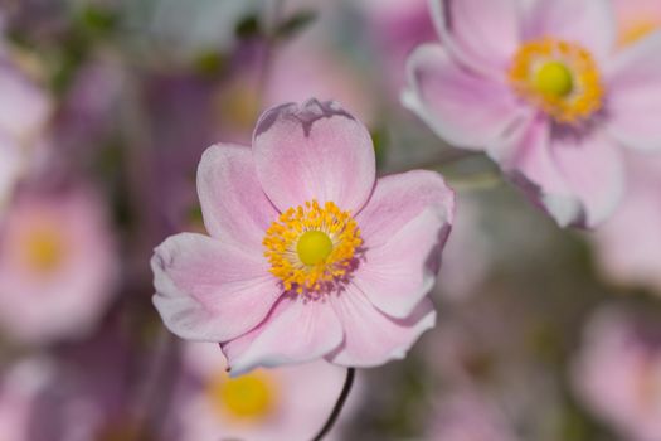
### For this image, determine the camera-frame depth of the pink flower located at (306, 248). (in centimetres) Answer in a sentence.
The camera's distance to the pink flower located at (306, 248) comes out to 33.5 cm.

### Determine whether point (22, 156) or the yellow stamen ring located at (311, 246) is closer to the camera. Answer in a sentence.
In the comparison between point (22, 156) and the yellow stamen ring located at (311, 246), the closer to the camera is the yellow stamen ring located at (311, 246).

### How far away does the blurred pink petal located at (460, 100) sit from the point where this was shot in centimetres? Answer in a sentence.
Looking through the camera, the blurred pink petal located at (460, 100) is about 37.3 cm away.

